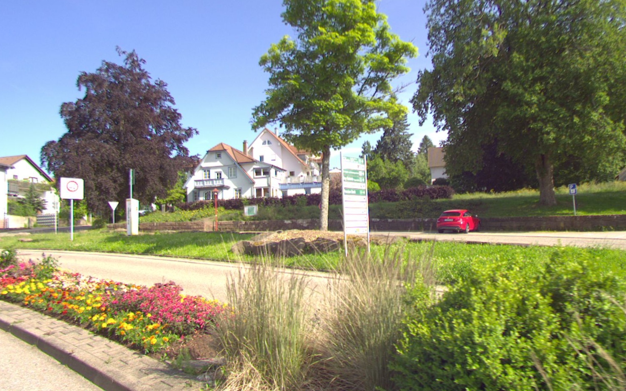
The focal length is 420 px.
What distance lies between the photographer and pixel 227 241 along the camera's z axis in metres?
16.2

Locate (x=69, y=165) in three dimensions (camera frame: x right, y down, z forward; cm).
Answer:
(-2144, -253, 3835)

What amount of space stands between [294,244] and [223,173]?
46623 mm

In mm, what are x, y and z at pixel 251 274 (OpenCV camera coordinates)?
(-1559, 1930, 10722)

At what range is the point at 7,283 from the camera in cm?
780

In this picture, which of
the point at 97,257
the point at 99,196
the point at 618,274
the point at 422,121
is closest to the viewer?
the point at 618,274

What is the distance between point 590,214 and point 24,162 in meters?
87.1

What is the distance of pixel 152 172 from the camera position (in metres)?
41.0

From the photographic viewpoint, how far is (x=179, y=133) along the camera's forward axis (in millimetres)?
46161

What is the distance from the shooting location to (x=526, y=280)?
7130 mm

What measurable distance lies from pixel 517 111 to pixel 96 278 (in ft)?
80.4

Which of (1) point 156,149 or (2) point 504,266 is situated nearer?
(2) point 504,266

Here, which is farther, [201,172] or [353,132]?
[201,172]

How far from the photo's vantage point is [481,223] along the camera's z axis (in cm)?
2835

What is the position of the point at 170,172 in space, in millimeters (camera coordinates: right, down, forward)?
(-14244, -2282, 43341)

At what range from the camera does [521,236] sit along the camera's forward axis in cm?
2186

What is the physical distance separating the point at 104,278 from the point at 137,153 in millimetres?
33906

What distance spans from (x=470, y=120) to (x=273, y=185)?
30789 mm

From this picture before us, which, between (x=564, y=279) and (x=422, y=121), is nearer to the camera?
(x=564, y=279)

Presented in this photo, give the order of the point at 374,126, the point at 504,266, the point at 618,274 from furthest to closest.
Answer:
the point at 374,126 > the point at 504,266 > the point at 618,274

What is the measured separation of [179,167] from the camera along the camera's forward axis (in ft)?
144

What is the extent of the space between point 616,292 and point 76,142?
46.9 m

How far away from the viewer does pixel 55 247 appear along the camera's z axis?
2065 centimetres
